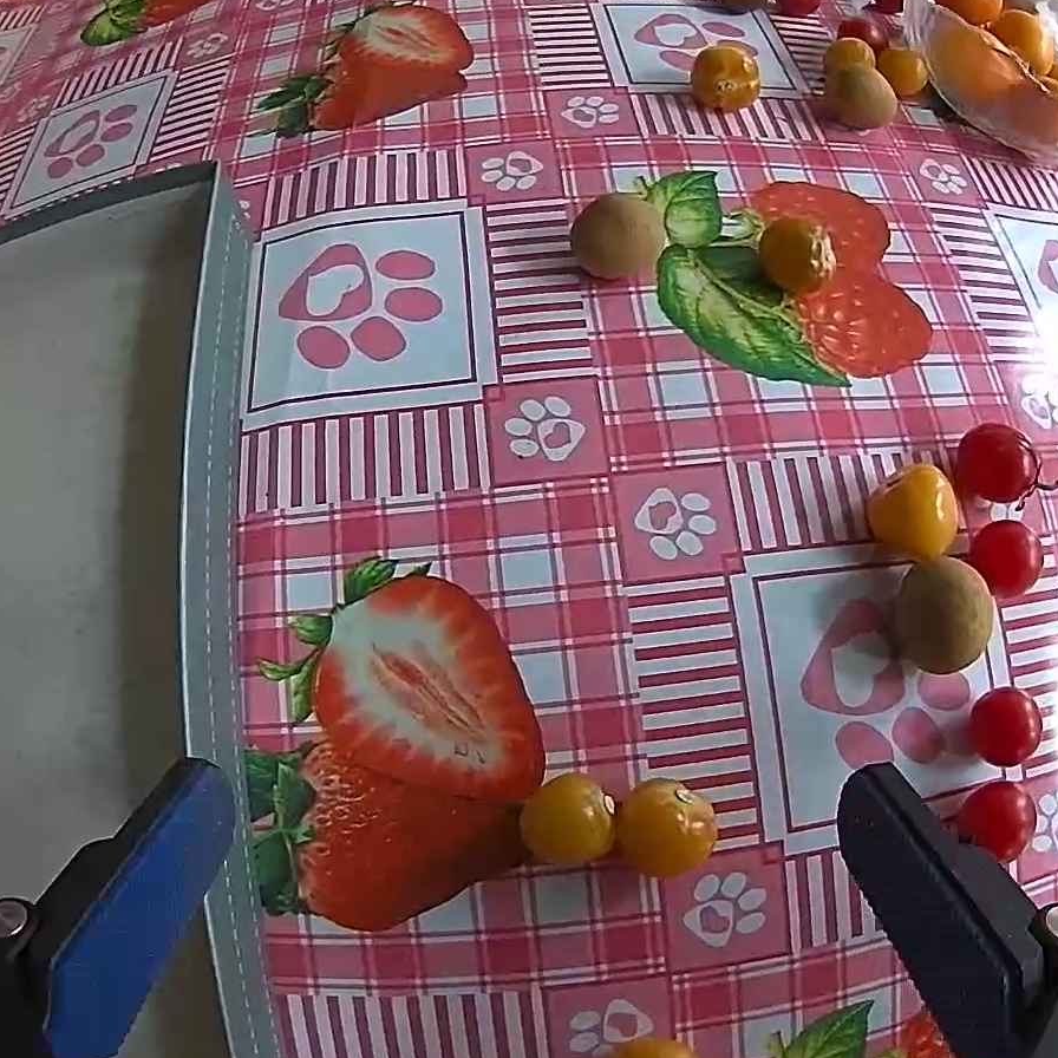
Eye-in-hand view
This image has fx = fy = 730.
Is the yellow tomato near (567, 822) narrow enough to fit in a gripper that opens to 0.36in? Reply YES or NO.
NO.
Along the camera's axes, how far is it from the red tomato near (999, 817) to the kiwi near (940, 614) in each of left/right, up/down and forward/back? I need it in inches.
0.7in left, 1.9in up, 0.4in forward.
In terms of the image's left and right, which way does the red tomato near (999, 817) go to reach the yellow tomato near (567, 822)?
Left.
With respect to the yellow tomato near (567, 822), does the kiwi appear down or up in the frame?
Up.
